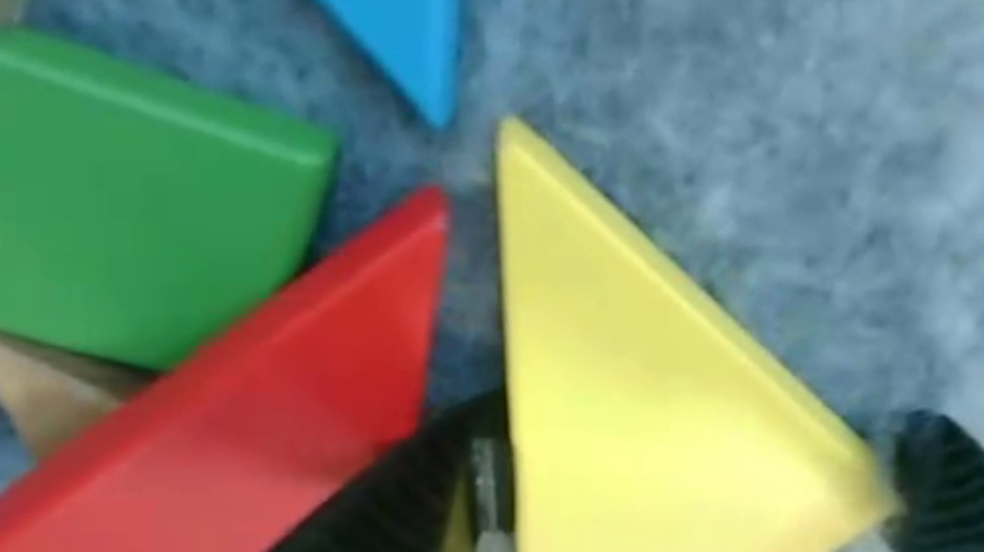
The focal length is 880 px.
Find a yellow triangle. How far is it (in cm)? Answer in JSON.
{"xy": [686, 480], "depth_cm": 10.6}
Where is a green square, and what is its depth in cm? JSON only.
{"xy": [145, 203], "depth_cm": 9.3}
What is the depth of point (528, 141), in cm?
9.2
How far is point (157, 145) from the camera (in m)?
0.089
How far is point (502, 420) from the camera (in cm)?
10.8
